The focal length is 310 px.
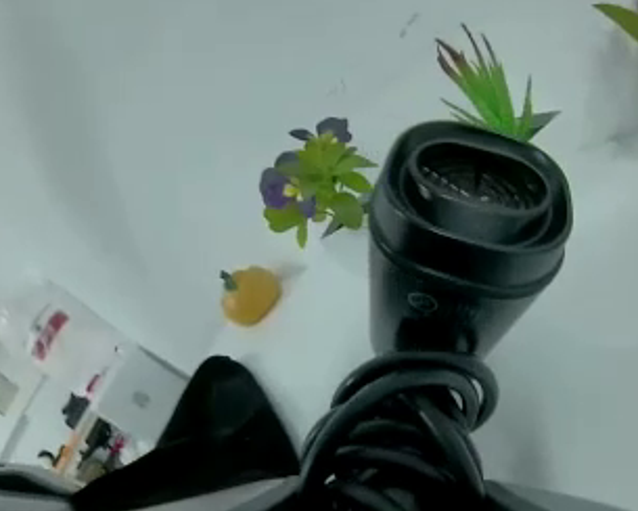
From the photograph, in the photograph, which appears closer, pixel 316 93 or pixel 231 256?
pixel 316 93

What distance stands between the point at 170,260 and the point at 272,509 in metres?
0.664

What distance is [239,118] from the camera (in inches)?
15.46

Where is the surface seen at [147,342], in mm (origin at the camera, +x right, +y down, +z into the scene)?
(-651, 297, 1119)

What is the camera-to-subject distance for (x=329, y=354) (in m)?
0.288

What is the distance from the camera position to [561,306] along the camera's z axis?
150 millimetres

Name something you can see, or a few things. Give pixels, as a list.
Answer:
- barrel (465, 223)

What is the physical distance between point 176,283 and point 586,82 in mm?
785

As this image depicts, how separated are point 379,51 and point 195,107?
244 mm

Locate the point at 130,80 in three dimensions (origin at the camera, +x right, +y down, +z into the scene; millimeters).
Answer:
(-264, -247, 412)

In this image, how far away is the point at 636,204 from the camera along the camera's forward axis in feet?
0.517

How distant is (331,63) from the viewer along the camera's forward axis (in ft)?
1.017

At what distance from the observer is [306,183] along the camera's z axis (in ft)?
0.904

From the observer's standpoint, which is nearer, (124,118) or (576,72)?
(576,72)

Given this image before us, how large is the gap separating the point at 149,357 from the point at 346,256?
1095 mm

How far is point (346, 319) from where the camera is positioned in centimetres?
31.4

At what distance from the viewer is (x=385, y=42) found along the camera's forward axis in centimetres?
27.7

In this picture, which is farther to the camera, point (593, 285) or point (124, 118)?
point (124, 118)
